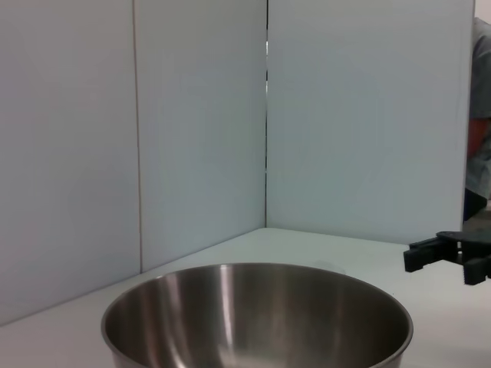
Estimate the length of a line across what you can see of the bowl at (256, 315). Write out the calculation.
Real size: about 21.8 cm
Opposite edges: (103, 315), (409, 315)
Apparent size = 409 - 103 = 306 px
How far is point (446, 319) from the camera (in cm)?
54.7
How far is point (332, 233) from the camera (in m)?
0.97
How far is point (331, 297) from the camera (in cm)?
41.4
